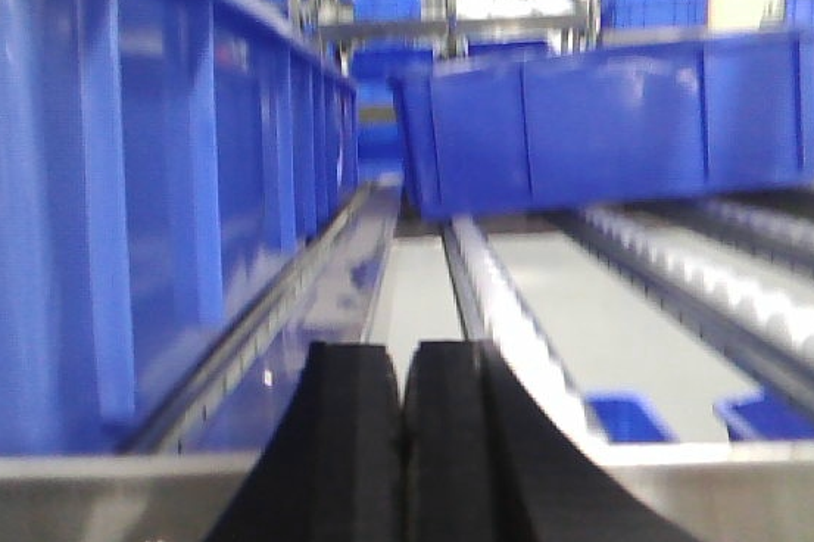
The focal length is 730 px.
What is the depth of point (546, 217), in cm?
85.6
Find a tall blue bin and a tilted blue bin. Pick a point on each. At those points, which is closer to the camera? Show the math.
Tall blue bin: pixel (103, 156), depth ≈ 21.6 cm
Tilted blue bin: pixel (610, 121), depth ≈ 78.5 cm
Compare the depths: 21.6 < 78.5
Answer: tall blue bin
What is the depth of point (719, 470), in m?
0.178
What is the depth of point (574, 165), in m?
0.793
